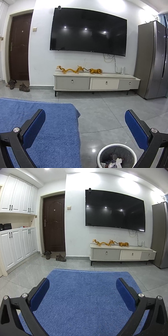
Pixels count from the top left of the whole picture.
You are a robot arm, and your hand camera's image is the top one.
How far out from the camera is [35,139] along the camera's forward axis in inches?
11.50

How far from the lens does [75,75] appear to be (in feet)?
5.219

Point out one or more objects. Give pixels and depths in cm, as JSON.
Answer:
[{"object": "grey tiled floor", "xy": [113, 108], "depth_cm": 139.4}, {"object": "refrigerator", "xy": [154, 59], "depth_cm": 141.3}, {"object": "trash bin", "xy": [115, 160], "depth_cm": 46.3}, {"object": "dark television", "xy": [88, 31], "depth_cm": 158.1}, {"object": "low cabinet", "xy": [95, 83], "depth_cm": 170.3}, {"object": "blue rug", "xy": [10, 115], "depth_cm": 38.3}]

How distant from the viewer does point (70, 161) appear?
22.7 centimetres

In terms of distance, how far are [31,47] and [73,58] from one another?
0.893 m

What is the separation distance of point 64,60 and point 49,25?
31.63 inches

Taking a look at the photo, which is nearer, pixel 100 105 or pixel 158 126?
pixel 158 126

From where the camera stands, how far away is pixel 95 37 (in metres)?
1.639

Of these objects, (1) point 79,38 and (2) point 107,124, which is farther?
(1) point 79,38

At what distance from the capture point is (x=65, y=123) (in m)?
0.411

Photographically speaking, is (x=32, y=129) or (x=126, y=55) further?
(x=126, y=55)

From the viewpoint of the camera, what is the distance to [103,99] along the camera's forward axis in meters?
1.674

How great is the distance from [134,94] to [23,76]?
2.998 m

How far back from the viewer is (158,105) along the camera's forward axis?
4.738 ft

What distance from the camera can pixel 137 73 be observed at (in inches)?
77.04

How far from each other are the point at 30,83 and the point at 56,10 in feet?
5.305

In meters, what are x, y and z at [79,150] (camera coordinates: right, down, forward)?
(-0.017, 0.246, 0.285)

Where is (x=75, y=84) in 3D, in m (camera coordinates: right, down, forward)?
(-0.150, 0.009, 1.642)
